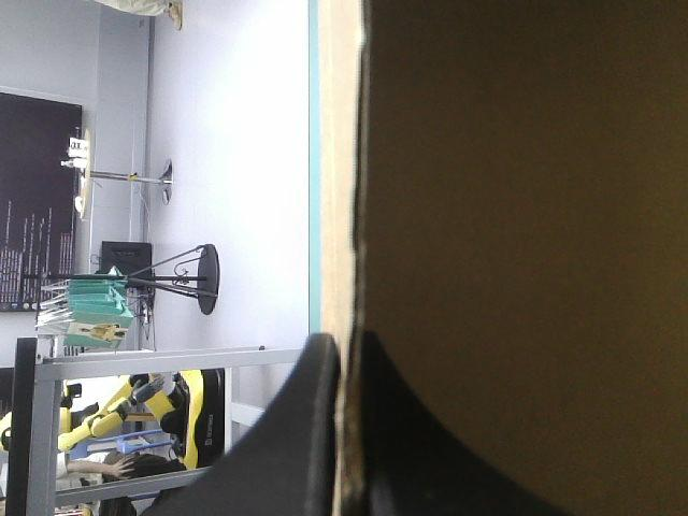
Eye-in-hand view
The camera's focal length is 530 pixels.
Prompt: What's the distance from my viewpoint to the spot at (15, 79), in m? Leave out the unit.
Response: 3.556

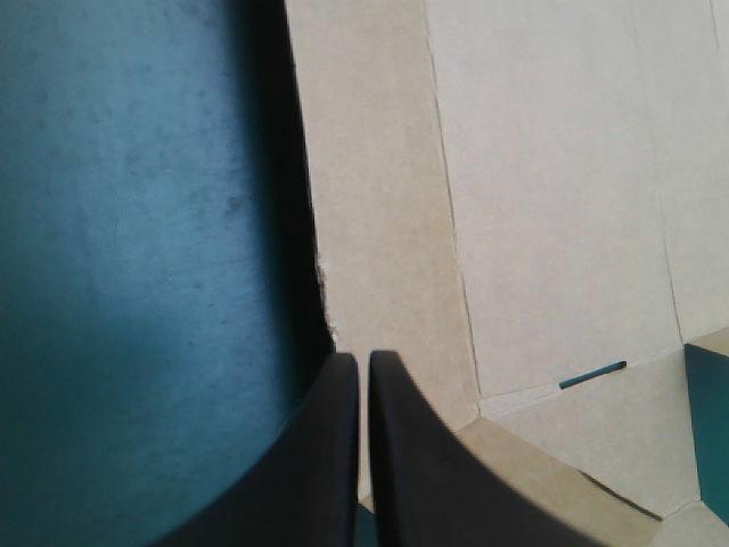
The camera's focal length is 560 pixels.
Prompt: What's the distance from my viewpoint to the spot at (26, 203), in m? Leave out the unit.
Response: 0.198

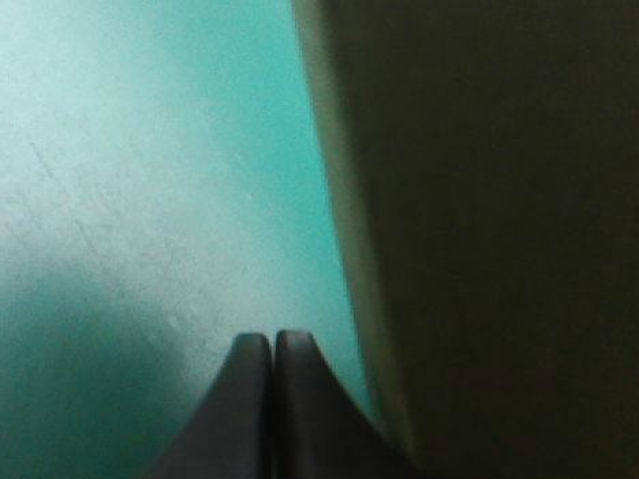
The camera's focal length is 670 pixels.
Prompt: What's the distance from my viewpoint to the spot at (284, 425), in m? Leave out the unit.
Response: 0.095

